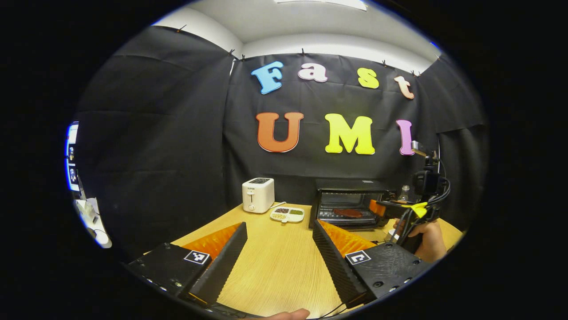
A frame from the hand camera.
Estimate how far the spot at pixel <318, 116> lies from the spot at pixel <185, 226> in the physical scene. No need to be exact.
116 centimeters
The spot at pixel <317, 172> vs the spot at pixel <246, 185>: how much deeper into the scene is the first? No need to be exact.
21 centimeters
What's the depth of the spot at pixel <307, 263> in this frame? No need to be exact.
29 centimeters
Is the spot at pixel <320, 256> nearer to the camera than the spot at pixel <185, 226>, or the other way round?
the spot at pixel <320, 256>
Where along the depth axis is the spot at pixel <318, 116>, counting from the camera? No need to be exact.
87 centimeters
